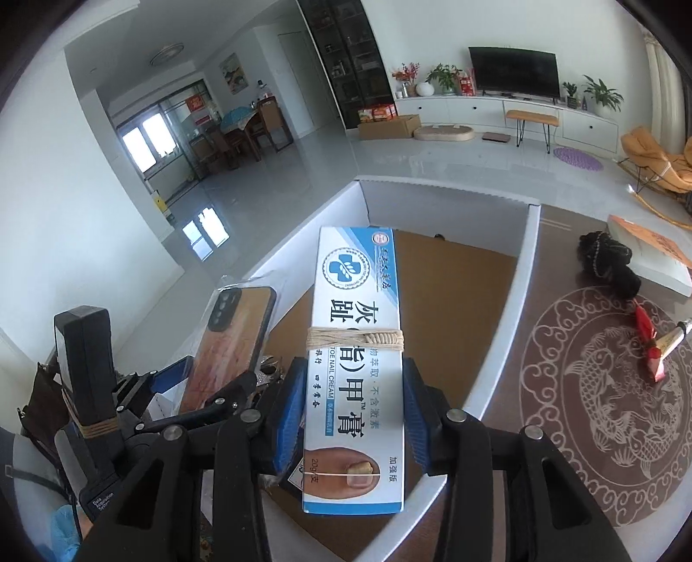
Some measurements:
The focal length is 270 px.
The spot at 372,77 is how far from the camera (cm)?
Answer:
240.0 cm.
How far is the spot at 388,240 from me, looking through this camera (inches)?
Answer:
5.3 in.
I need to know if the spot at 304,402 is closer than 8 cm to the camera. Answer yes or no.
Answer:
No.
